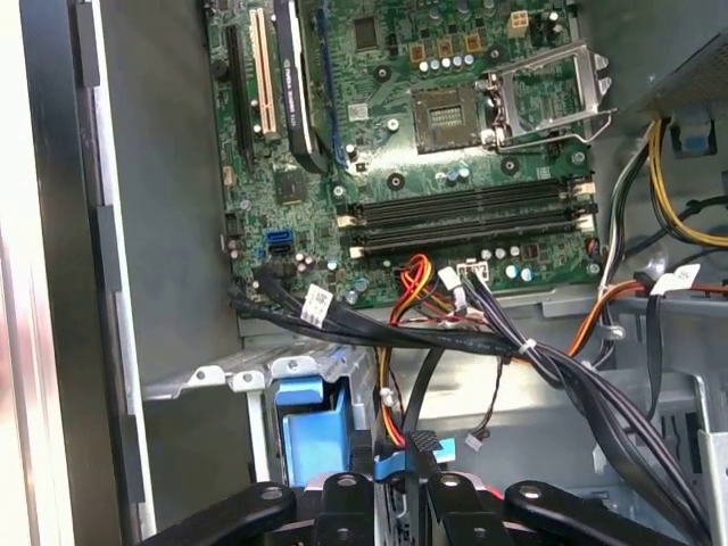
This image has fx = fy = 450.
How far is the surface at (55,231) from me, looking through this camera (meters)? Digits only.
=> 0.159
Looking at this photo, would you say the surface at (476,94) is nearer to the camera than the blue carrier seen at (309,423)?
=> no
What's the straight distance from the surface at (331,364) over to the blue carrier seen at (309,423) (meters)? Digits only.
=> 0.025
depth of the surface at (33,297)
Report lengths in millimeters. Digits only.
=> 353
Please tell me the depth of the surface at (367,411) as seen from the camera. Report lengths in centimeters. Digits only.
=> 19.6
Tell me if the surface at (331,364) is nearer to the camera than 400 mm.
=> yes
